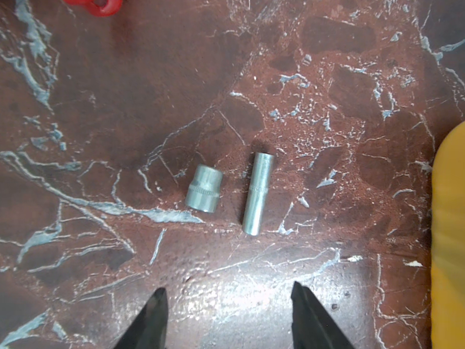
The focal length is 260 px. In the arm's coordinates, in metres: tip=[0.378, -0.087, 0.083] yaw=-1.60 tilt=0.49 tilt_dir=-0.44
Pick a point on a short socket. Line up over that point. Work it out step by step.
Short socket: at (203, 194)
Where the gripper would land: (209, 237)
Error right in the image ≈ -0.006 m
Error up in the image ≈ 0.028 m
Image right, in the arm's axes = (cos(yaw), sin(yaw)) = (cos(-1.60), sin(-1.60)) = (-0.029, -1.000)
Image up, in the arm's axes = (-sin(yaw), cos(yaw)) = (1.000, -0.029)
Move = error right × image right + error up × image up = -0.006 × (-0.029, -1.000) + 0.028 × (1.000, -0.029) = (0.028, 0.005) m
Target = tip + move = (0.378, -0.087) + (0.028, 0.005) = (0.406, -0.082) m
Distance to move = √(0.028² + 0.005²) = 0.028 m
Lined up to begin with (within 0.02 m)? 0.028 ≥ 0.02, so no
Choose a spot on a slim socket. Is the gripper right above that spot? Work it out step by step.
Slim socket: at (263, 159)
Where the gripper would land: (209, 237)
Error right in the image ≈ 0.031 m
Error up in the image ≈ 0.046 m
Image right, in the arm's axes = (cos(yaw), sin(yaw)) = (cos(-1.60), sin(-1.60)) = (-0.029, -1.000)
Image up, in the arm's axes = (-sin(yaw), cos(yaw)) = (1.000, -0.029)
Move = error right × image right + error up × image up = 0.031 × (-0.029, -1.000) + 0.046 × (1.000, -0.029) = (0.045, -0.032) m
Target = tip + move = (0.378, -0.087) + (0.045, -0.032) = (0.423, -0.119) m
Distance to move = √(0.045² + (-0.032)²) = 0.055 m
Lined up (within 0.02 m)? 0.055 ≥ 0.02, so no
